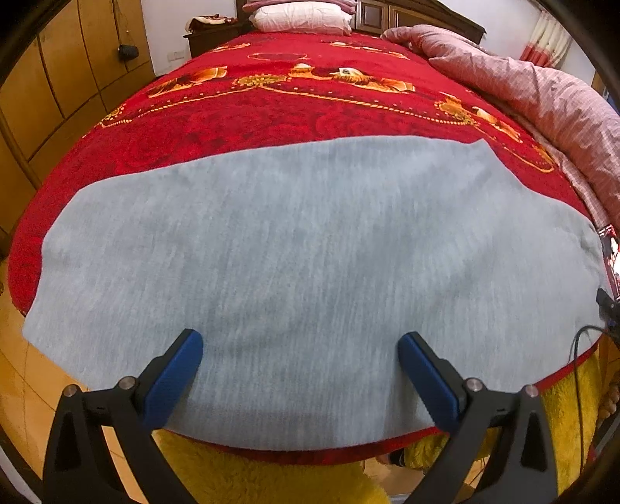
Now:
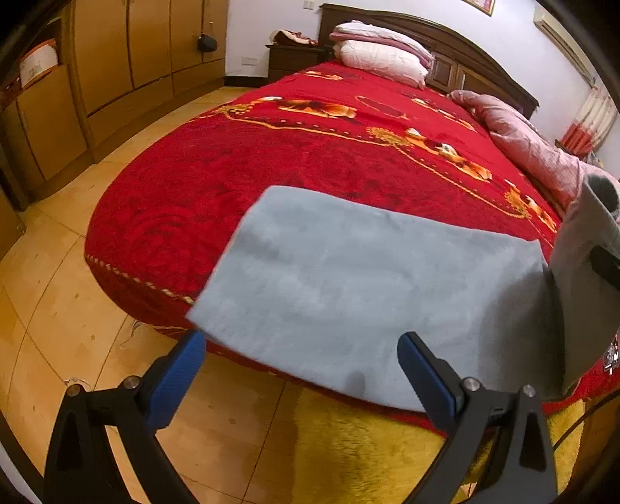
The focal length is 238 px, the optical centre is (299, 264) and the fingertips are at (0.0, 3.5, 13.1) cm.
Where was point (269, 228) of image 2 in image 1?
[62, 236]
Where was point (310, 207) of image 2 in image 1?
[97, 198]
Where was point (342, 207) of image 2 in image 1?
[129, 183]
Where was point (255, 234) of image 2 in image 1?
[51, 248]
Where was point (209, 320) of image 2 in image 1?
[33, 335]
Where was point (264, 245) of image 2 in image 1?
[58, 255]
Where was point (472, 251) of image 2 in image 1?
[329, 171]
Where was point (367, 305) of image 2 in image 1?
[130, 298]
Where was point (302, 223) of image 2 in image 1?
[87, 219]
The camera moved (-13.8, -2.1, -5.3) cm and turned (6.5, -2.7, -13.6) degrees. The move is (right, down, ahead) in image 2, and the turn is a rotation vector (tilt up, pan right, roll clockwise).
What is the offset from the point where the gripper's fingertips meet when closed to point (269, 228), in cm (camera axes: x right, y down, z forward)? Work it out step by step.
Same point in image 1: (62, 236)
Lens distortion: too large to triangulate
Depth ≈ 17.1 cm
Right of the camera = (x - centre x) * depth / focal length = (269 - 299) * 17.1 / 238 = -2.2 cm
Down from the camera = (y - centre y) * depth / focal length = (228 - 264) * 17.1 / 238 = -2.6 cm
From the fingertips = (right, down, depth) - fingertips = (-2.2, -2.6, 17.1) - (0.0, 3.5, 13.1) = (-2.2, -6.1, 4.0) cm
If I closed now, would that point be between the fingertips? no
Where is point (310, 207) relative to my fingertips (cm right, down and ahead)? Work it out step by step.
Same point in image 1: (97, 198)
Lens distortion: too large to triangulate
Depth ≈ 19.0 cm
Right of the camera ≈ 0.9 cm
Down from the camera ≈ -4.7 cm
From the fingertips = (right, down, depth) - fingertips = (0.9, -4.7, 19.0) - (0.0, 3.5, 13.1) = (0.9, -8.2, 5.9) cm
If I closed now, would that point be between the fingertips? no
